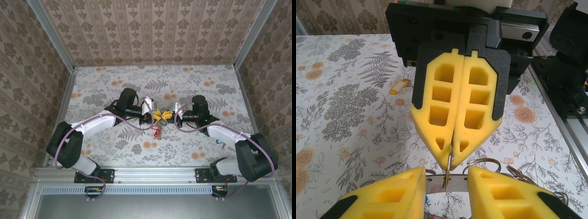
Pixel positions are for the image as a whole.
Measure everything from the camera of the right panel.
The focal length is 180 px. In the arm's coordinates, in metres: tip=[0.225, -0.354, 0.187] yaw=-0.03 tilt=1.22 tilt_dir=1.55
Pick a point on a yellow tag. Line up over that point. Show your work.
Yellow tag: pixel (400, 87)
Spot straight below the gripper: (447, 174)
Gap right in the image: about -0.107 m
Gap up in the image: about 0.274 m
Image right, in the arm's axes = (cos(yaw), sin(yaw)) = (cos(-0.03), sin(-0.03)) = (1.000, -0.030)
Image up, in the arm's axes = (-sin(yaw), cos(yaw)) = (0.030, 1.000)
Move = gap right * image right + gap up * image up = -0.107 * (1.000, -0.030) + 0.274 * (0.030, 1.000) = (-0.099, 0.277) m
New position = tip + move = (0.225, -0.354) + (-0.099, 0.277) = (0.126, -0.077) m
Length of the move = sqrt((-0.099)^2 + 0.277^2) = 0.294 m
Lined up before moving (within 0.02 m)? 0.294 >= 0.02, so no
